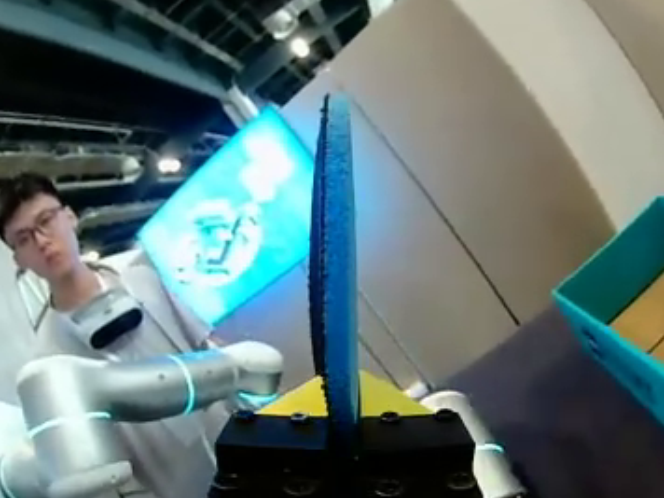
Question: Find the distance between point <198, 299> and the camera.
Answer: Roughly 1.9 meters.

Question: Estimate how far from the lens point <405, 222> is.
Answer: Roughly 1.9 meters.

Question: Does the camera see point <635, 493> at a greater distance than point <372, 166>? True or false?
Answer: false

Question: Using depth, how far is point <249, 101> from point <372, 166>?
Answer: I'd say 6.2 meters.

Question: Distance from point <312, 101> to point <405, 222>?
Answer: Just about 0.8 meters.

